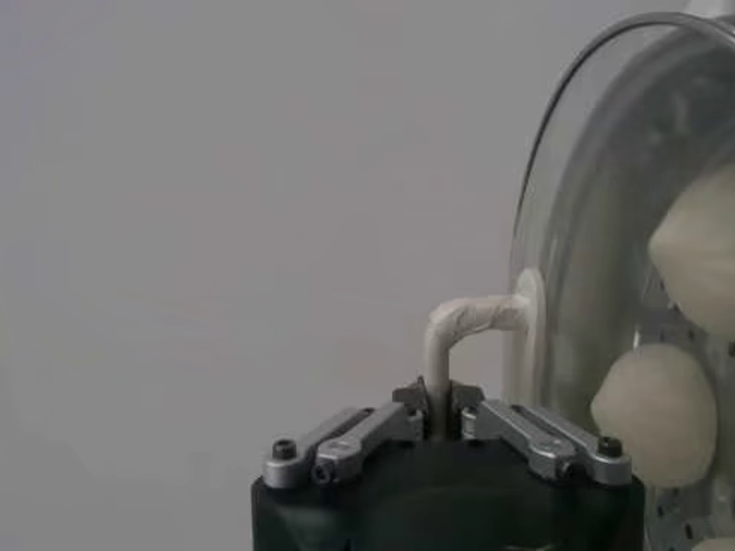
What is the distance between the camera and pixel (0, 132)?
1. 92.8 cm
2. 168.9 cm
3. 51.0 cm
3
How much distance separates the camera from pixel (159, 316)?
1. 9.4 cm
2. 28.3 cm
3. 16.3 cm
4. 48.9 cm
4
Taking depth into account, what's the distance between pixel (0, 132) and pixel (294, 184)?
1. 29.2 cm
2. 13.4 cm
1
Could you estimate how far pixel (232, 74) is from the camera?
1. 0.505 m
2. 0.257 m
1
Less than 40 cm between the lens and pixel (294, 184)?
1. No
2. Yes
1
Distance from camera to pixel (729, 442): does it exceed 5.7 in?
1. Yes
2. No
1
